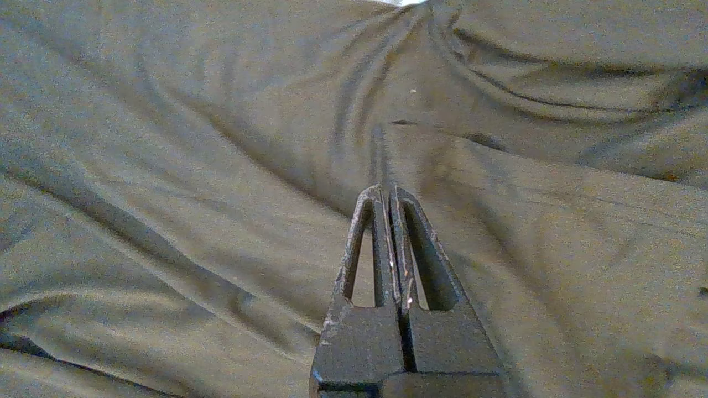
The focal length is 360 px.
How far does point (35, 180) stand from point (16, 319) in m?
0.099

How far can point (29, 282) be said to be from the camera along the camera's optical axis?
24.4cm

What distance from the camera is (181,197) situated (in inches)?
8.73

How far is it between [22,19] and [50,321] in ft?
0.662

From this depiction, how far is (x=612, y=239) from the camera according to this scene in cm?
16.6

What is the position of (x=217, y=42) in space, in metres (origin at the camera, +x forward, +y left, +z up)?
(0.212, 0.083, 0.095)

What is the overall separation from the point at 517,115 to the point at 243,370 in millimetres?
224

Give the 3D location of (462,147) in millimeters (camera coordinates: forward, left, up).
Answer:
(161, -48, 24)

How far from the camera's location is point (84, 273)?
240 mm

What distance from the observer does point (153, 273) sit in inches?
8.88

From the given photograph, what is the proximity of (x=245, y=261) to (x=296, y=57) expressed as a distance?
0.126m

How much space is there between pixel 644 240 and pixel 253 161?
204 mm

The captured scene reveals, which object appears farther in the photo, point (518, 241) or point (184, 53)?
point (184, 53)

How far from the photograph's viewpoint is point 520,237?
0.541ft

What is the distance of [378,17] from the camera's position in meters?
0.193

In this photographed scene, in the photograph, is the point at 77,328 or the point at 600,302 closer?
the point at 600,302

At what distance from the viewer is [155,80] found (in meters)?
0.220

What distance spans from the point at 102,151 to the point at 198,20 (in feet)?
0.341

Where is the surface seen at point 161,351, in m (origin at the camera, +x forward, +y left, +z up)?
(0.232, 0.128, -0.099)

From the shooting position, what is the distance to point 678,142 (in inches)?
6.67

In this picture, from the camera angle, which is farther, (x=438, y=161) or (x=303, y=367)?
(x=303, y=367)
